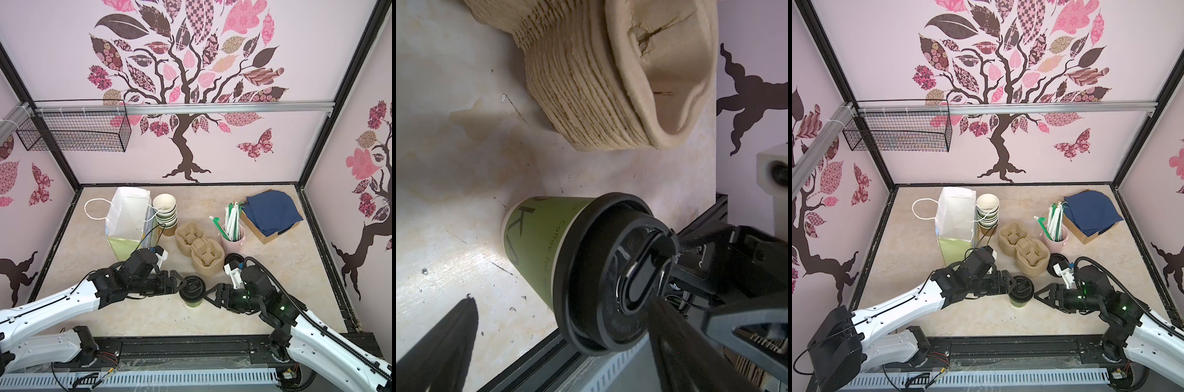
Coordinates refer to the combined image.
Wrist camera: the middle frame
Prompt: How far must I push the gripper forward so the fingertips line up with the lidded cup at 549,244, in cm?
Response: Roughly 3.6 centimetres ahead of the tips.

